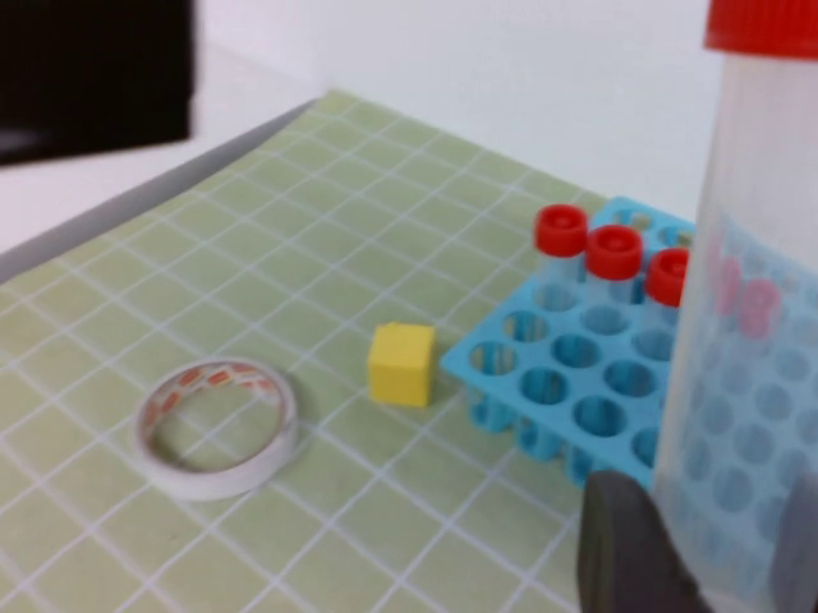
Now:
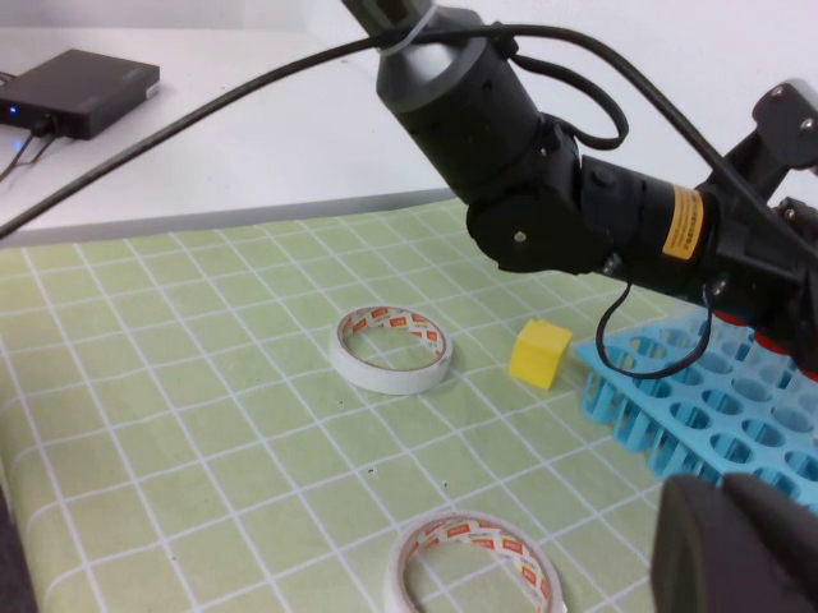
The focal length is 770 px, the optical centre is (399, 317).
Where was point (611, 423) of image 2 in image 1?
[511, 426]
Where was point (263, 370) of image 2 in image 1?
[56, 527]
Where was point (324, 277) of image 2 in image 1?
[109, 339]
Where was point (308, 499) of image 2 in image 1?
out of view
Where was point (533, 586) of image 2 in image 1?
out of view
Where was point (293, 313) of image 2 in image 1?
[78, 414]
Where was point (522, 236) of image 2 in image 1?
moved
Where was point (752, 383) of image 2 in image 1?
[658, 334]
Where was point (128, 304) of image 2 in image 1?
out of view
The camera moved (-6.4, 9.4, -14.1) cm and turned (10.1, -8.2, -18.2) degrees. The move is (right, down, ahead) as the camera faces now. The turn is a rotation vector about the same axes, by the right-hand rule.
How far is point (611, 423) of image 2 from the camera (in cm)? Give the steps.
In image 1: (511, 426)
Lens distortion: small
Without the rotation = (511, 426) rotated by (-10.1, 8.2, 18.2) degrees = (567, 624)
Shift in y = 624 - 423 = 201 px
Pixels from centre = 624 - 317 = 307 px
Depth = (focal length * move down - pixels from centre * move ahead) / shift = (770 * 9.4 - 307 * (-14.1)) / 201 = (7238 - (-4328.7)) / 201 = 11566.7 / 201 = 57.5 cm
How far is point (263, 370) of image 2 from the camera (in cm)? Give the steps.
In image 1: (56, 527)
Lens distortion: small
Without the rotation = (56, 527) rotated by (-10.1, 8.2, 18.2) degrees = (98, 559)
Shift in y = 559 - 370 = 189 px
Pixels from centre = 559 - 317 = 242 px
Depth = (focal length * move down - pixels from centre * move ahead) / shift = (770 * 9.4 - 242 * (-14.1)) / 189 = (7238 - (-3412.2)) / 189 = 10650.2 / 189 = 56.4 cm
